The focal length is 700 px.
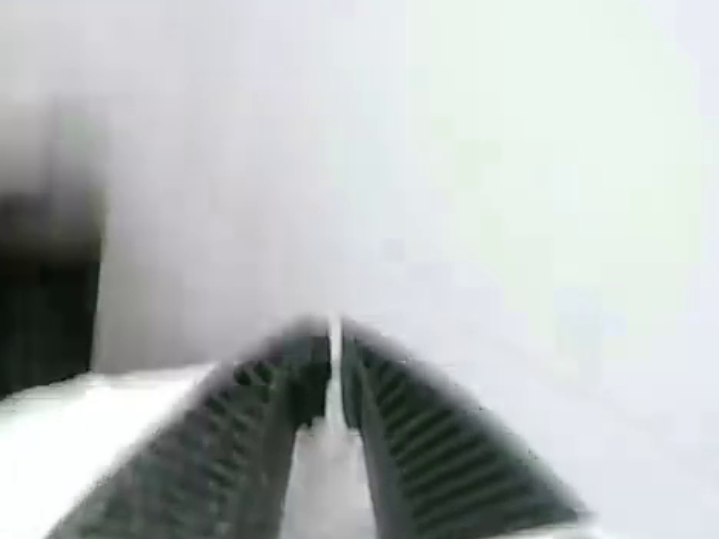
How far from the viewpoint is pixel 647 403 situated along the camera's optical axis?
451 mm

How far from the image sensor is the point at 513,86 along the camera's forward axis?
1.578 feet

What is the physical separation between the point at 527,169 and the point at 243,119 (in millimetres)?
355

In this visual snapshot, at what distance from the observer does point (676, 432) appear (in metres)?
0.440

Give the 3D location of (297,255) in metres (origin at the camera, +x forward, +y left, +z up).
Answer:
(0.700, 0.062, 0.014)

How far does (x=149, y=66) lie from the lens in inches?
32.85

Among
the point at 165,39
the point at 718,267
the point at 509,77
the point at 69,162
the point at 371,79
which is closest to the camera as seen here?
the point at 718,267

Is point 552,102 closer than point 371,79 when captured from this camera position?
Yes

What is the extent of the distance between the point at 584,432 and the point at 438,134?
24.2cm

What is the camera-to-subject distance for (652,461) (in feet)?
1.496

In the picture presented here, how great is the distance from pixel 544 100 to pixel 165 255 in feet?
1.862

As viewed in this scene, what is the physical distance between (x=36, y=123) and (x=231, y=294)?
417 millimetres

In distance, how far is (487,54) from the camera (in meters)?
0.492

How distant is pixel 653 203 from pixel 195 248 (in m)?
0.556

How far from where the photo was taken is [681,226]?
1.356 feet

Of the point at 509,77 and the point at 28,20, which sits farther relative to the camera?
the point at 28,20

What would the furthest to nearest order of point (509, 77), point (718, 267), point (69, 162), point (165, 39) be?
point (69, 162)
point (165, 39)
point (509, 77)
point (718, 267)

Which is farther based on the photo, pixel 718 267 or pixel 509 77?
pixel 509 77

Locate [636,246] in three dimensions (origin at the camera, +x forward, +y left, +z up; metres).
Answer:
(0.436, -0.174, 0.015)

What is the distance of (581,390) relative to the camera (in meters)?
0.485

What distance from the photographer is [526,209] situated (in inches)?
19.36

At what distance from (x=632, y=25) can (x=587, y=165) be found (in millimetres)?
89

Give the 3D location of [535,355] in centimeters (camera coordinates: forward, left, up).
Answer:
(50.8, -12.7, -6.2)
